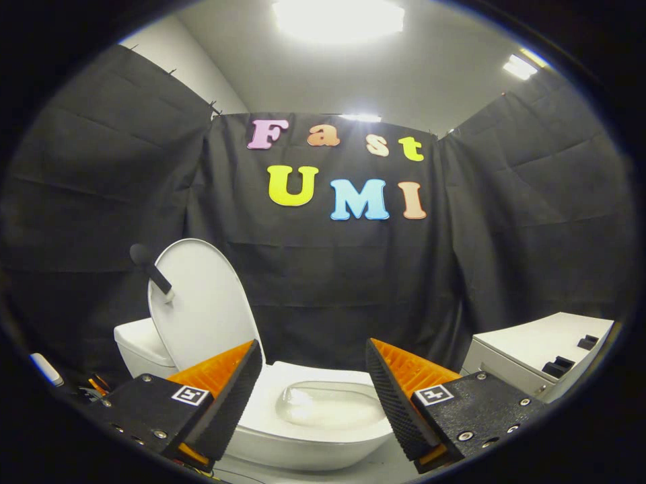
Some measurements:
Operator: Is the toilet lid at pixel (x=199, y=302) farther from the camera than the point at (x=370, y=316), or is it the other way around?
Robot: the point at (x=370, y=316)
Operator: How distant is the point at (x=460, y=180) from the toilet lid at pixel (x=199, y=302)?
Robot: 1.64 m
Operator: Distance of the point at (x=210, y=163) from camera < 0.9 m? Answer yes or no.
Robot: no
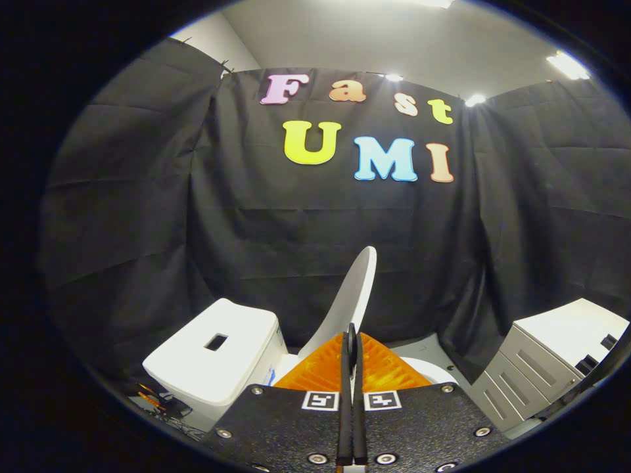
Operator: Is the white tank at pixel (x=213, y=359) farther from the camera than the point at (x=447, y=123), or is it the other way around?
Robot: the point at (x=447, y=123)
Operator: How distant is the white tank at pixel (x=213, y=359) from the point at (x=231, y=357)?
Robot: 0.04 m
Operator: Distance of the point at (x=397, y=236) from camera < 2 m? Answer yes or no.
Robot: yes
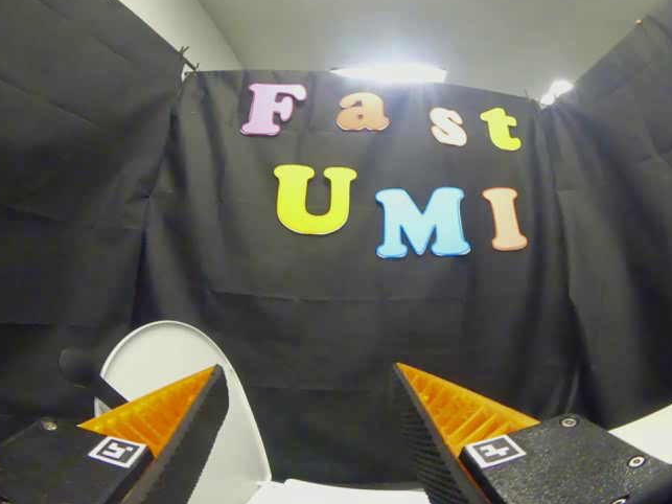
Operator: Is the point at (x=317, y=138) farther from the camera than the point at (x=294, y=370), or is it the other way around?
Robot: the point at (x=317, y=138)
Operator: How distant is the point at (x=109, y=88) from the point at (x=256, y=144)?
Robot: 0.68 m
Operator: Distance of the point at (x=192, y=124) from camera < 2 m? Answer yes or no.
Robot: yes
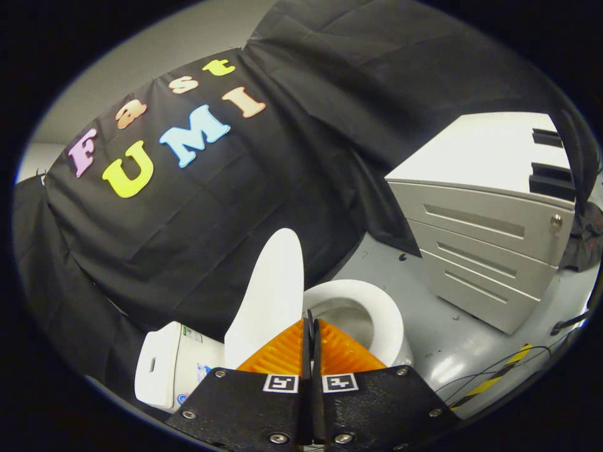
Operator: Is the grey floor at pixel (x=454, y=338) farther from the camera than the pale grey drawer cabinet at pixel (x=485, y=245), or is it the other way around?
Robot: the grey floor
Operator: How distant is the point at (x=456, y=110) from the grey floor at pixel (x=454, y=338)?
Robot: 0.95 m
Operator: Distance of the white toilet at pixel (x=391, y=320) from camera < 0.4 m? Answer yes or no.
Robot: yes
